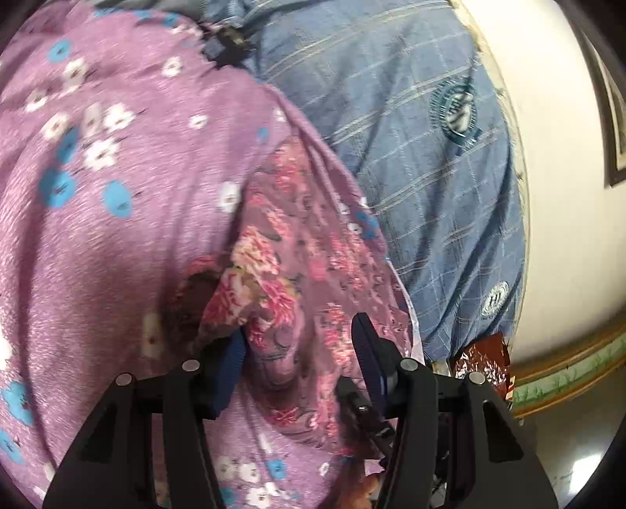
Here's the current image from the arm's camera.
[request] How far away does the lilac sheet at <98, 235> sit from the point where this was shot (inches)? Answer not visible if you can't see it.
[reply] 3.1 inches
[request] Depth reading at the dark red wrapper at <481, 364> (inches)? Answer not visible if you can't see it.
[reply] 22.6 inches
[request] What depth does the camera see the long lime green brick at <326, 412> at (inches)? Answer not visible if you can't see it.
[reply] not visible
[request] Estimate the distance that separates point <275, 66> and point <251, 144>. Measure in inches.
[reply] 9.1 inches
